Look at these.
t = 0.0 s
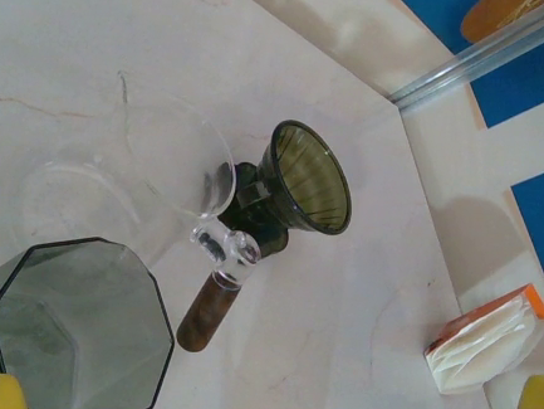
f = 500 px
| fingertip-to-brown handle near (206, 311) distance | 8 inches |
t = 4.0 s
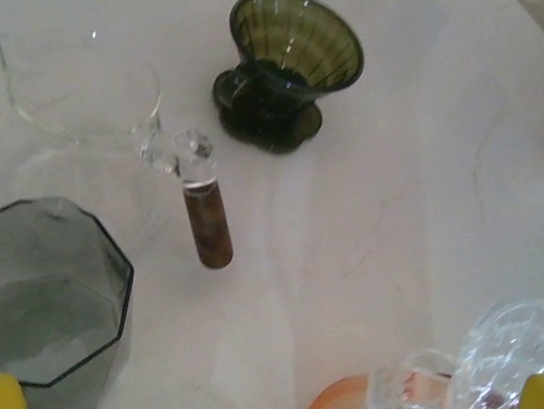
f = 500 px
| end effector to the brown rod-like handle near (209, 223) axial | 7 inches |
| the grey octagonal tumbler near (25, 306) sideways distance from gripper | left 6 inches |
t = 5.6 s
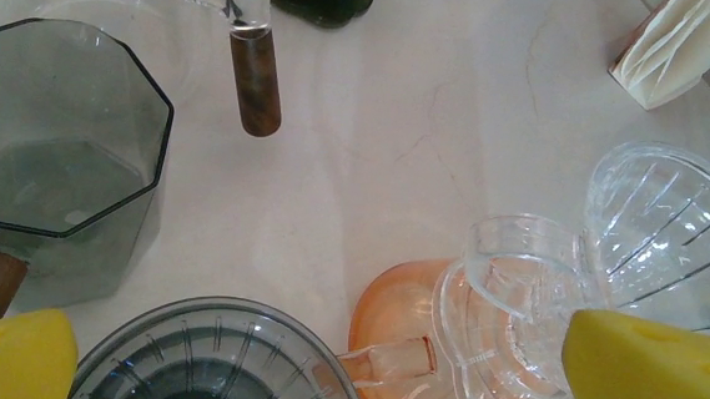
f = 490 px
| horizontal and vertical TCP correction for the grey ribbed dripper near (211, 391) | left 2 inches / down 4 inches |
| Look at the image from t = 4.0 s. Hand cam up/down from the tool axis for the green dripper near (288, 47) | up |
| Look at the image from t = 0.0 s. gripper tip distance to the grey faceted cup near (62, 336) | 9 inches |
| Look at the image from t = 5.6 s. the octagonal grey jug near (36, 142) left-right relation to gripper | left |
